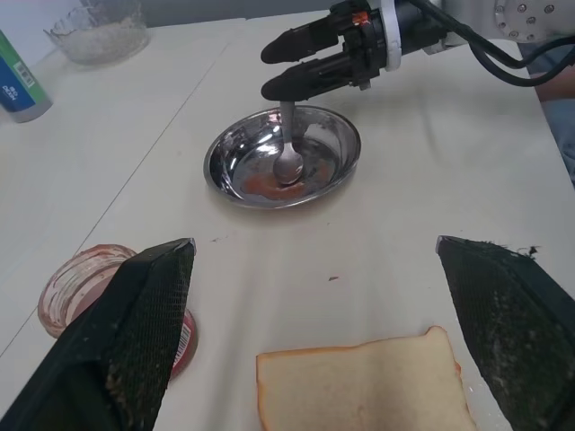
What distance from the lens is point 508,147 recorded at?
30.5cm

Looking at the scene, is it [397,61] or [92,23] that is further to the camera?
[92,23]

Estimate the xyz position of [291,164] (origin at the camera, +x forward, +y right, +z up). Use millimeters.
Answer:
(326, 4, 52)

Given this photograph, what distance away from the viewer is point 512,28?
0.863ft

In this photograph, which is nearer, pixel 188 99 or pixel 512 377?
pixel 512 377

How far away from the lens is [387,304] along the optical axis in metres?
0.230

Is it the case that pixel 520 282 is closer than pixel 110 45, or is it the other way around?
pixel 520 282

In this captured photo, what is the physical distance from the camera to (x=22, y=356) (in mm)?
254

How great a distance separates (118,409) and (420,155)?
0.309 meters

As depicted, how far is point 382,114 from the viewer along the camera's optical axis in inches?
14.42

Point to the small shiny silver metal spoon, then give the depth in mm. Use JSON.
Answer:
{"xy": [289, 153], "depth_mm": 333}

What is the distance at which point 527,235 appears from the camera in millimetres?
246

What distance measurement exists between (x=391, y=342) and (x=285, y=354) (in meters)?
0.062

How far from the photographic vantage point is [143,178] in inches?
14.62

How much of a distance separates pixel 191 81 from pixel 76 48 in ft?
0.761

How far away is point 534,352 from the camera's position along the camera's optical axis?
0.208 ft

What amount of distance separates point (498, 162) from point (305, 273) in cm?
18.9

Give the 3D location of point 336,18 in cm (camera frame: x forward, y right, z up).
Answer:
(27.2, 3.8, 15.7)
